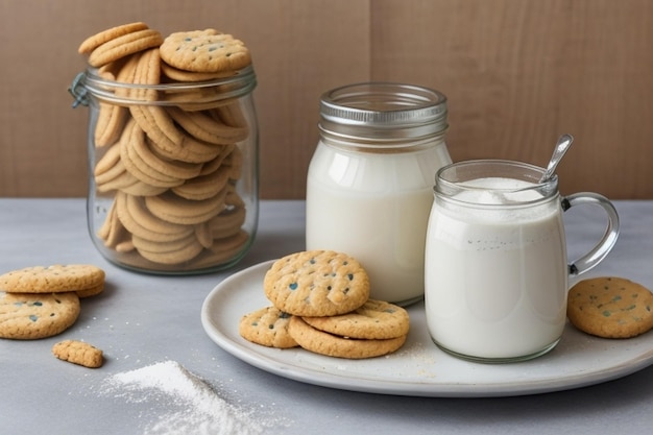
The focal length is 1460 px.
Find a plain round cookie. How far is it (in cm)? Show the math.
Pixel: (339, 342)
Endpoints: (290, 334), (401, 346)
Apparent span = √((401 - 290)² + (346 - 334)²) = 112 px
Physical span ≈ 6.2 cm
Distance from the camera = focal length × physical span / apparent span = 1460 × 6.2 / 112 = 80.8 cm
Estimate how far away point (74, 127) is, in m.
1.141
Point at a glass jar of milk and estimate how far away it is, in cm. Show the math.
Pixel: (377, 180)
Endpoints: (375, 297), (379, 82)
Apparent span = √((379 - 375)² + (297 - 82)²) = 215 px
Physical span ≈ 12.9 cm
Distance from the camera = focal length × physical span / apparent span = 1460 × 12.9 / 215 = 87.6 cm
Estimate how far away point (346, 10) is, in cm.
108.7
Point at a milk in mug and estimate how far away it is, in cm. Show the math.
Pixel: (497, 272)
Endpoints: (492, 358), (501, 178)
Apparent span = √((501 - 492)² + (358 - 178)²) = 180 px
Physical span ≈ 9.9 cm
Distance from the camera = focal length × physical span / apparent span = 1460 × 9.9 / 180 = 80.3 cm
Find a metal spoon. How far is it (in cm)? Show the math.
Pixel: (557, 156)
Endpoints: (540, 184), (569, 135)
Apparent span = √((569 - 540)² + (184 - 135)²) = 57 px
Physical span ≈ 3.2 cm
Distance from the camera = focal length × physical span / apparent span = 1460 × 3.2 / 57 = 82.0 cm
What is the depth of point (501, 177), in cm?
84.7
